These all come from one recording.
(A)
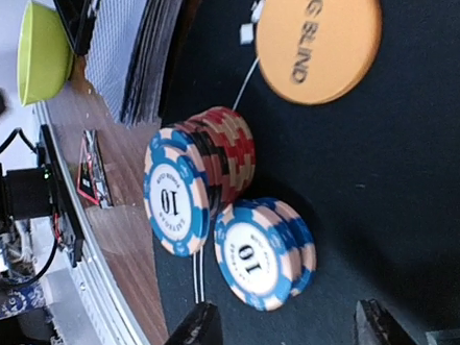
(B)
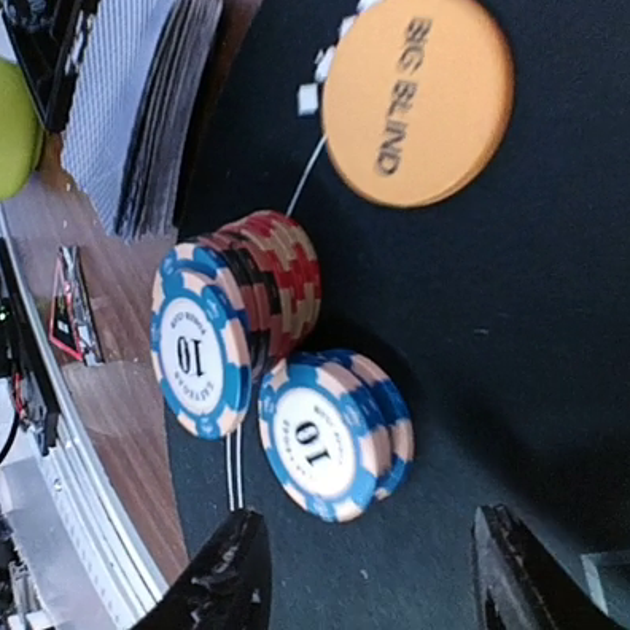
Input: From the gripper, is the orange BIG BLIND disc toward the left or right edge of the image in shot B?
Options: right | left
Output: right
